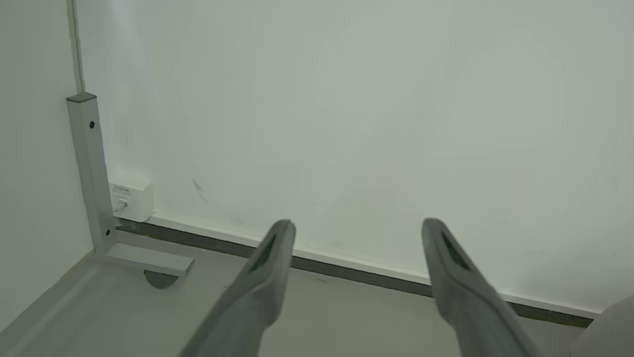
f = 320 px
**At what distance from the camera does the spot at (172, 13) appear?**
About 61.7 centimeters.

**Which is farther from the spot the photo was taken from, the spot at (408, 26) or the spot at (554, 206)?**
Probably the spot at (554, 206).

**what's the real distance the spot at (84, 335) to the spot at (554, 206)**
Around 99.5 centimeters, point to point.

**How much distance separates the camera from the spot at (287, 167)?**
Its depth is about 71.1 centimeters.

